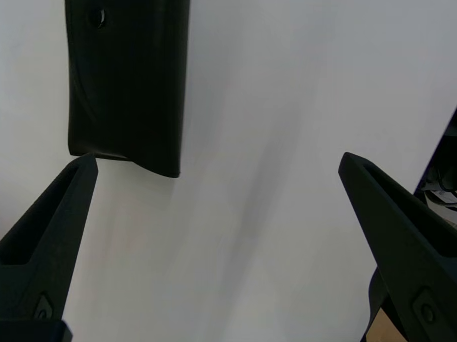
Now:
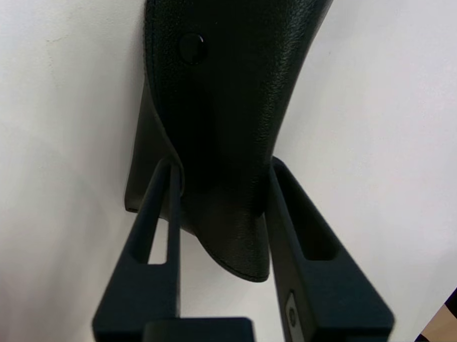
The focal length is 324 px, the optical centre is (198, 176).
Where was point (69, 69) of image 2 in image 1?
[33, 63]
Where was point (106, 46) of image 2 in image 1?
[54, 45]
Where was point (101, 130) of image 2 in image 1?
[60, 102]
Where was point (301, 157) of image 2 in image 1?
[214, 111]
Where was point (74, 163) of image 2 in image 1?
[44, 128]
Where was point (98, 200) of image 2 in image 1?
[65, 155]
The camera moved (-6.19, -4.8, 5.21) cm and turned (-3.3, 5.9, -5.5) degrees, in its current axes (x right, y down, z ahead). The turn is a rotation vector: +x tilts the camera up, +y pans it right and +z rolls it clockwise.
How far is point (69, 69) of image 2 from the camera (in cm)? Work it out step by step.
In image 1: (33, 63)
Lens distortion: small
Without the rotation = (33, 63) rotated by (3.3, -5.9, 5.5) degrees = (-2, 16)
Shift in x = -2 − 69 = -71 px
Pixels from centre = -2 − 198 = -200 px
Depth = (focal length × move right − pixels from centre × move ahead) / shift = (324 × (-6.19) − (-200) × 5.21) / (-71) = (-2005.56 − (-1042)) / (-71) = -963.56 / (-71) = 13.6 cm
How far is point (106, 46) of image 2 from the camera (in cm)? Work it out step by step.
In image 1: (54, 45)
Lens distortion: small
Without the rotation = (54, 45) rotated by (3.3, -5.9, 5.5) degrees = (23, -1)
Shift in x = 23 − 106 = -83 px
Pixels from centre = 23 − 198 = -175 px
Depth = (focal length × move right − pixels from centre × move ahead) / shift = (324 × (-6.19) − (-175) × 5.21) / (-83) = (-2005.56 − (-911.75)) / (-83) = -1093.81 / (-83) = 13.2 cm
